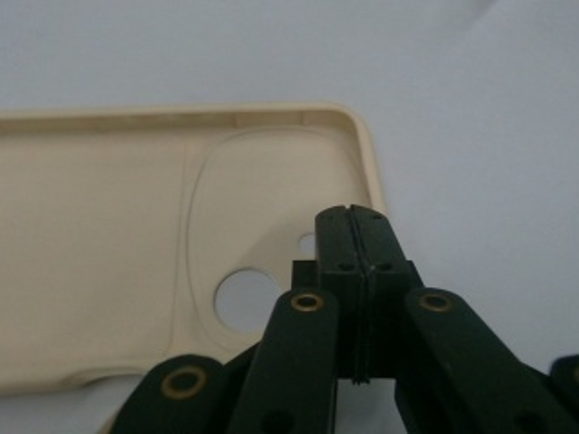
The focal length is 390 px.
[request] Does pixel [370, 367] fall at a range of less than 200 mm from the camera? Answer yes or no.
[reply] Yes
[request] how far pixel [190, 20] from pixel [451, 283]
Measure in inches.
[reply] Approx. 6.5 in
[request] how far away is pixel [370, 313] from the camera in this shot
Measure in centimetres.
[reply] Approx. 7.9 cm
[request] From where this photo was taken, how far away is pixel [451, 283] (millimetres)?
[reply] Approx. 131 mm
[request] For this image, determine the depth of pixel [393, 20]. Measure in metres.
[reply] Approx. 0.189 m
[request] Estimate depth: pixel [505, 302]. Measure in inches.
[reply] Approx. 5.0 in
